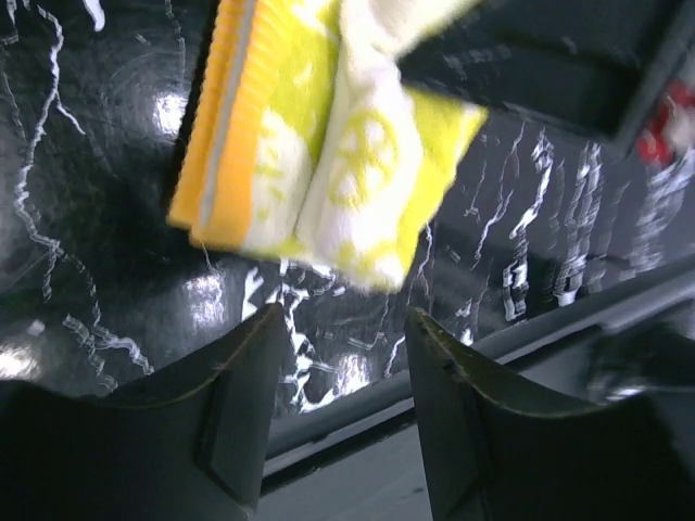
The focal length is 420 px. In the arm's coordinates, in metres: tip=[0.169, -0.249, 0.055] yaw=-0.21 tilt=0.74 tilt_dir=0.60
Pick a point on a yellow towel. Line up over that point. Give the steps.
Yellow towel: pixel (247, 206)
Where the gripper would land: (284, 274)
Gap right in the image ≈ -0.023 m
Gap up in the image ≈ 0.038 m
Image right, in the arm's axes = (cos(yaw), sin(yaw)) = (cos(-0.21), sin(-0.21)) = (0.978, -0.208)
Image up, in the arm's axes = (-sin(yaw), cos(yaw)) = (0.208, 0.978)
Move = gap right × image right + gap up × image up = -0.023 × (0.978, -0.208) + 0.038 × (0.208, 0.978) = (-0.015, 0.042) m
Target = tip + move = (0.169, -0.249) + (-0.015, 0.042) = (0.154, -0.207) m
Distance to move = √((-0.015)² + 0.042²) = 0.045 m
Lined up before the move (within 0.02 m)? 0.045 ≥ 0.02, so no
